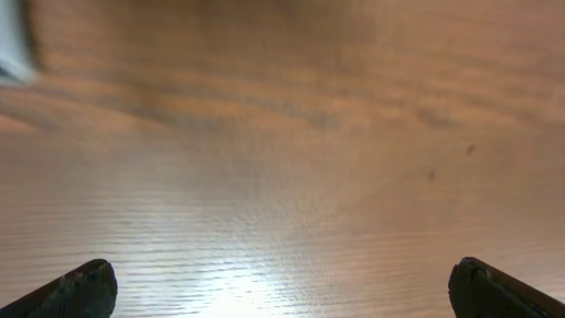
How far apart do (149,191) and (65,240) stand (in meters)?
0.055

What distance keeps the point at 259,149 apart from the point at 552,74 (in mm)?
243

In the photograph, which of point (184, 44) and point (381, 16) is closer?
point (184, 44)

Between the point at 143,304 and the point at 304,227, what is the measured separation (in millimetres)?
113

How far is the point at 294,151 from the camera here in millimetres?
236

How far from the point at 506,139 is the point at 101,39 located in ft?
0.962

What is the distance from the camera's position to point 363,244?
10.01 inches

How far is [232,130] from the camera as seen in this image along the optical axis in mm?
225

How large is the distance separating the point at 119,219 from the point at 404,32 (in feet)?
0.737

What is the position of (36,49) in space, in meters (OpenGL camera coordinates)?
(-0.137, 0.061, -0.195)

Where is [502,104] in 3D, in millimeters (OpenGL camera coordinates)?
(169, 42, -269)

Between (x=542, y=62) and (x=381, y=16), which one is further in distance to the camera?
(x=542, y=62)

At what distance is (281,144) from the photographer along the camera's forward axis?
0.765 feet

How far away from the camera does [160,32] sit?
20.9cm

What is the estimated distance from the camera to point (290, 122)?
233 mm

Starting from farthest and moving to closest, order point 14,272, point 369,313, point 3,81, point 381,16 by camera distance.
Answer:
point 369,313, point 381,16, point 14,272, point 3,81

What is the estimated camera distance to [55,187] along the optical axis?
0.673 feet

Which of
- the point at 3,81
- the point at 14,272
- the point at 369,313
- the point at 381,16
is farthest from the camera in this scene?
the point at 369,313

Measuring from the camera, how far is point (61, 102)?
0.660ft

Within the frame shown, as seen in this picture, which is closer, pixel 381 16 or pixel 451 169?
pixel 381 16

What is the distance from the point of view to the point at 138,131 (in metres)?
0.212

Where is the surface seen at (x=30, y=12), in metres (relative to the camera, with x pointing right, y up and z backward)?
(-0.139, 0.081, -0.193)

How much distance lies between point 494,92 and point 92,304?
0.288 meters
